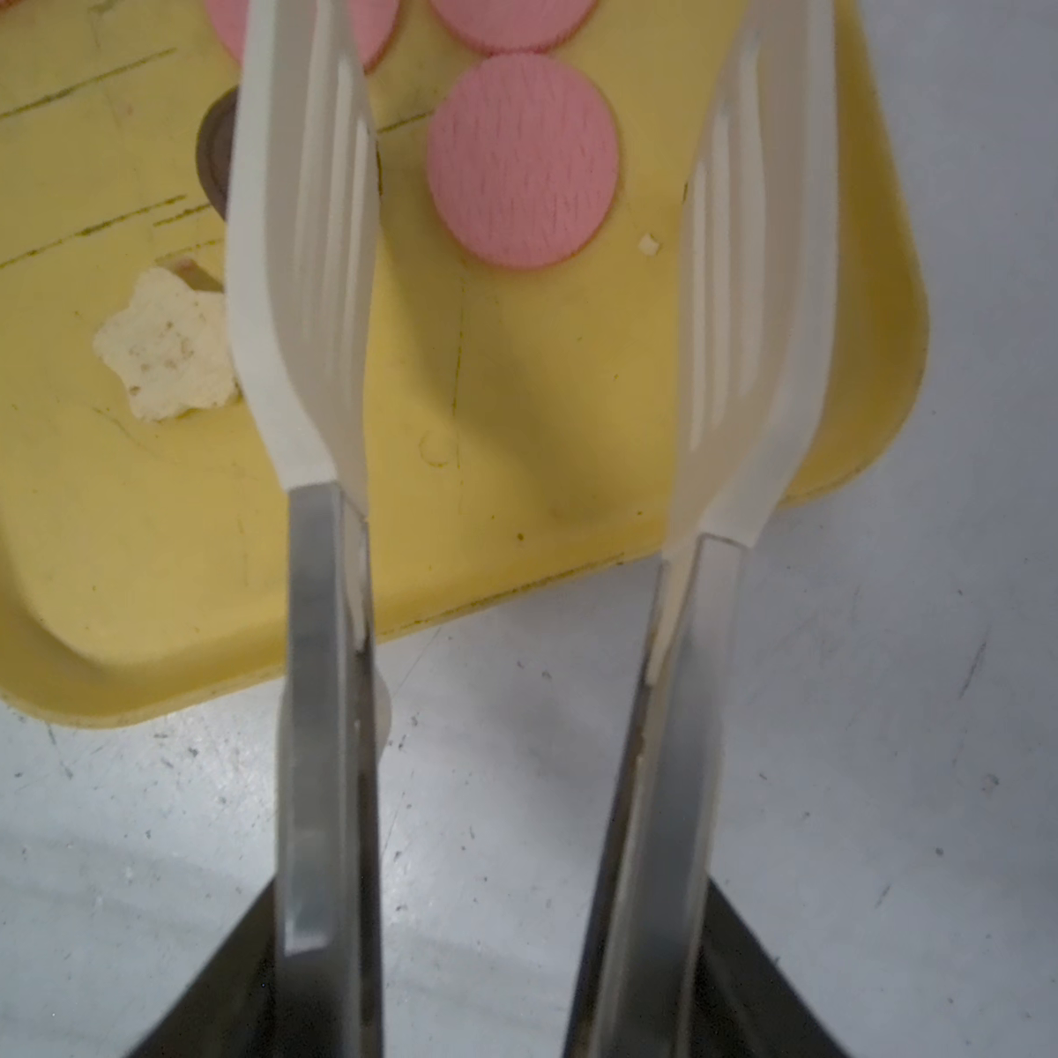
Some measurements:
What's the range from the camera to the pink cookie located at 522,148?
0.131 meters

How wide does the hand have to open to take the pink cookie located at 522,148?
0.043 meters

